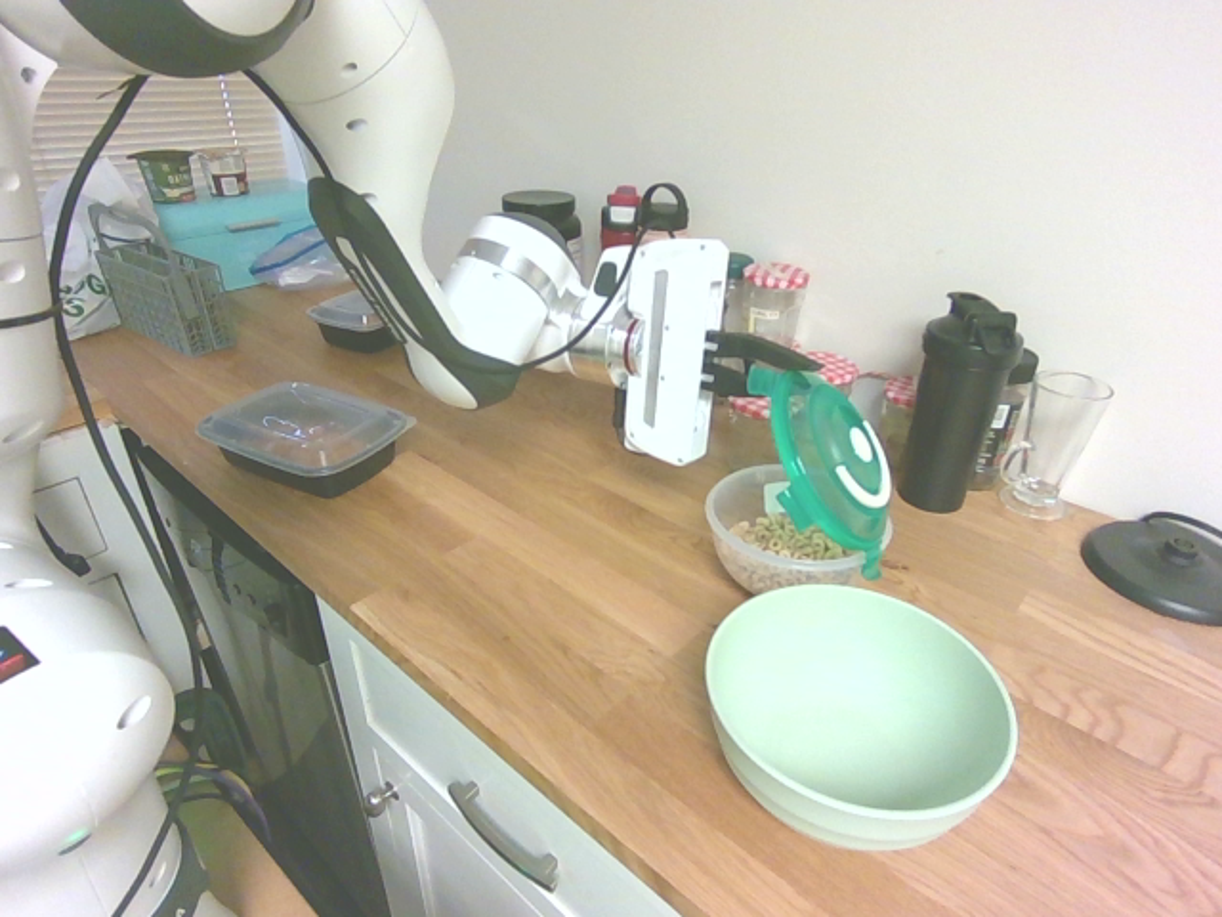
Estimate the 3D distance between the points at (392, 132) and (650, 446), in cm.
34.9
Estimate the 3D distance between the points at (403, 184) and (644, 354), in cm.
26.8
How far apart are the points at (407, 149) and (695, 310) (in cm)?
26.7
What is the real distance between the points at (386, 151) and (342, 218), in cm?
5.2
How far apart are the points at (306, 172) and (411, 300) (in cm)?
10.4
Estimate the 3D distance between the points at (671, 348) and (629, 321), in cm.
4.7
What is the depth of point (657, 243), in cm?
63.1
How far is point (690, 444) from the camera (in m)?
0.673
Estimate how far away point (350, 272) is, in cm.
53.3
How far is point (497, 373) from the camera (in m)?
0.625
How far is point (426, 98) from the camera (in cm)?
45.8
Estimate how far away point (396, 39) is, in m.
0.427
